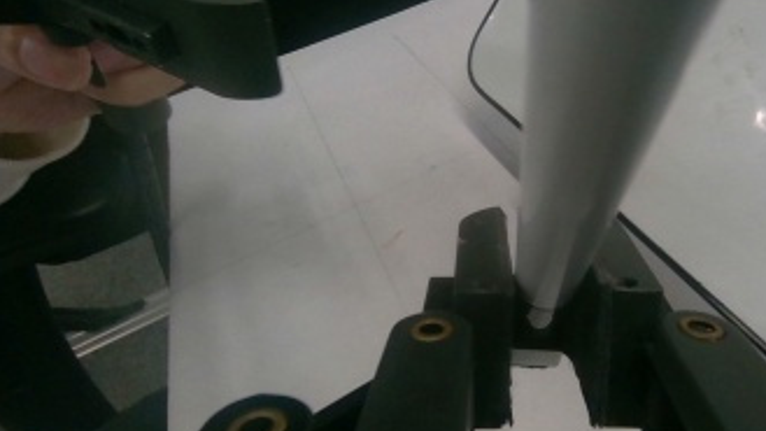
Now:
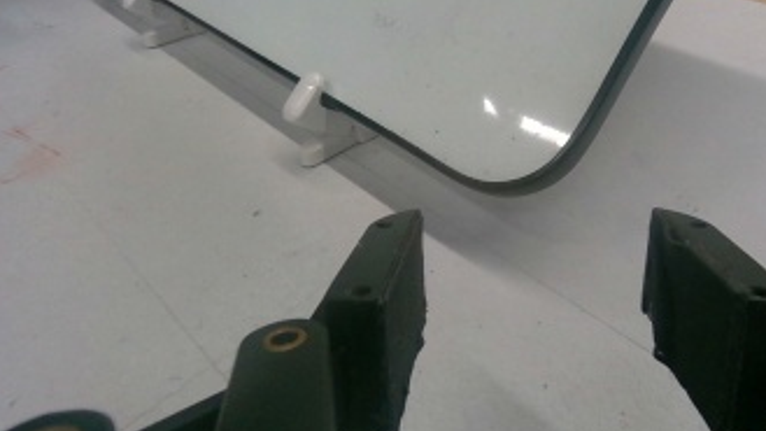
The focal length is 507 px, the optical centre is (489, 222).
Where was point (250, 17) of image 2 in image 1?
[752, 275]
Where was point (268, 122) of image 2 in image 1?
hidden
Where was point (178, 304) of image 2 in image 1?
out of view
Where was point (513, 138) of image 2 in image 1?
out of view
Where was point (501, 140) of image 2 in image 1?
out of view
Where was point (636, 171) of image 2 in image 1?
out of view
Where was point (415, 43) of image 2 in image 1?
out of view
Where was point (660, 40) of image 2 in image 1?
out of view
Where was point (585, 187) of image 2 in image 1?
out of view
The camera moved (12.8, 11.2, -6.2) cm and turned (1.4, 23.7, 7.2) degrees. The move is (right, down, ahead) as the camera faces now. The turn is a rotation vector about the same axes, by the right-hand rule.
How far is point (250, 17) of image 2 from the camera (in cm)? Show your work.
Match in image 1: (752, 275)
Lens distortion: small
Corrected for the turn = (752, 275) rotated by (-1.4, -23.7, -7.2) degrees = (527, 264)
Disparity in x = 527 - 250 = 277 px
Pixels from centre = 527 - 489 = 38 px
Depth = (focal length × move right - pixels from centre × move ahead) / disparity = (507 × 12.8 - 38 × (-6.2)) / 277 = (6489.6 - (-235.6)) / 277 = 6725.2 / 277 = 24.3 cm
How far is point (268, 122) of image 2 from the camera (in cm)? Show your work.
Match in image 1: hidden, so can't triangulate
Depth by eye ≈ 24.7 cm
